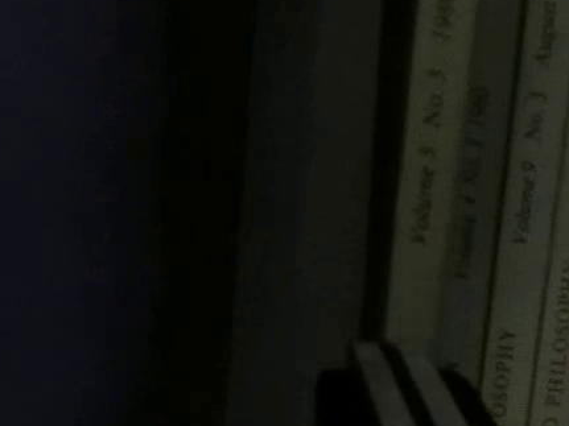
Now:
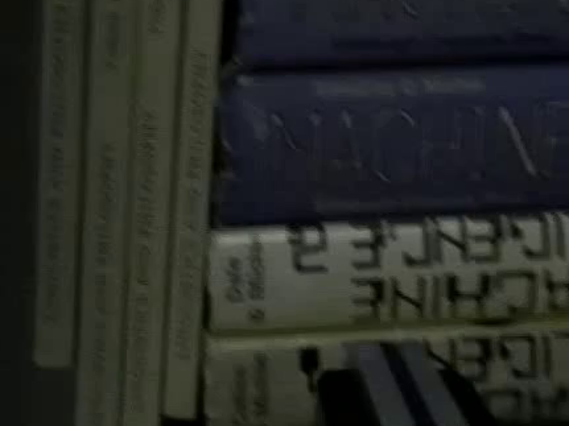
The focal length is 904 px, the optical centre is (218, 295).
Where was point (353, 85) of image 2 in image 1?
out of view
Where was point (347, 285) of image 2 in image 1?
out of view
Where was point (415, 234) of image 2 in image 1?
out of view
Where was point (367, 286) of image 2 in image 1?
out of view
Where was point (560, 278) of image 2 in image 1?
out of view
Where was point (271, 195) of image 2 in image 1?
out of view
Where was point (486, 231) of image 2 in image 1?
out of view
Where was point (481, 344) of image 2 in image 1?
out of view
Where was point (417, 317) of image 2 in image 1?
out of view
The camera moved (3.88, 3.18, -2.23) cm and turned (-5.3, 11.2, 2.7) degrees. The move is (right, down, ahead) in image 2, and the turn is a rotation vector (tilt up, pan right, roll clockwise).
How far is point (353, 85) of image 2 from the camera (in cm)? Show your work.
In image 1: out of view, so can't triangulate
Estimated depth ≈ 22.0 cm
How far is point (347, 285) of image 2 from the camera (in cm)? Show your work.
In image 1: out of view, so can't triangulate
Estimated depth ≈ 23.1 cm
